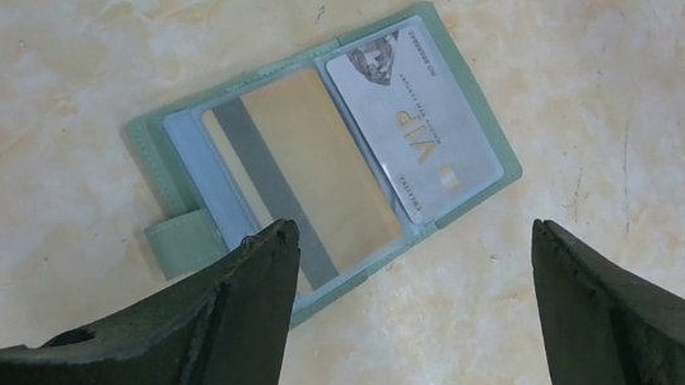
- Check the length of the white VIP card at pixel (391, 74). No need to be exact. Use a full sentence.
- At full length, the white VIP card at pixel (391, 74) measures close to 4 inches.
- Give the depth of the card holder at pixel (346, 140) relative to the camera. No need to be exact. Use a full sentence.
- From the viewpoint of this photo, the card holder at pixel (346, 140) is 10 inches away.
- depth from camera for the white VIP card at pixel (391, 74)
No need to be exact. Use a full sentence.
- The distance between the lens and the white VIP card at pixel (391, 74) is 10 inches.
